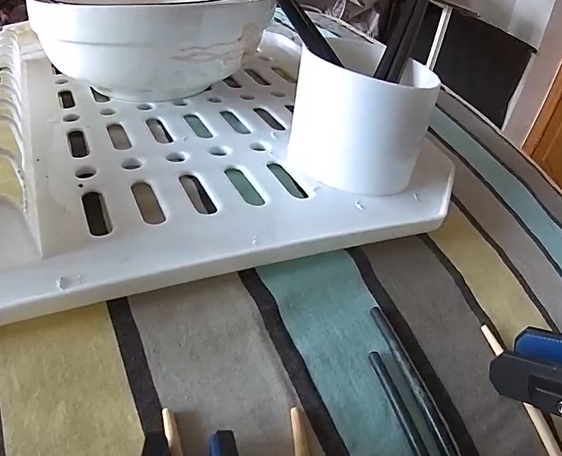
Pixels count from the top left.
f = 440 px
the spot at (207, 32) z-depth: 21.1cm
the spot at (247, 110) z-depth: 26.7cm
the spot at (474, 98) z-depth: 176.9cm
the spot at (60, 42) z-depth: 20.3cm
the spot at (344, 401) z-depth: 13.8cm
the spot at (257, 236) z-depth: 17.2cm
